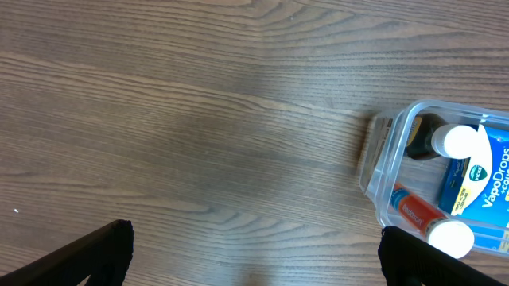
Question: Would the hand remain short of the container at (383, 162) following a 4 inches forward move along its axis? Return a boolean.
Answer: true

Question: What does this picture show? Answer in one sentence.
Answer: It shows a wood-grain surface seen from above, with a clear bin of small packaged items on the right and dark gripper fingers at the bottom.

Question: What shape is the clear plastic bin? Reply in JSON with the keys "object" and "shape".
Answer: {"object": "clear plastic bin", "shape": "rectangular with rounded corners"}

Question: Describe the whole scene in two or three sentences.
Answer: A clear plastic bin sits at the right side of a brown wood-grain surface, partly cut off by the edge of the photo. Inside it are two items with white caps, one dark and one red, and a blue and white package. The rest of the surface is mostly empty, and two dark gripper fingers show at the bottom corners.

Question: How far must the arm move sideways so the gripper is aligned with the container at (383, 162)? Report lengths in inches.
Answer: right 5.1 inches

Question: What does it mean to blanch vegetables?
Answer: Boil briefly, then cool in ice water.

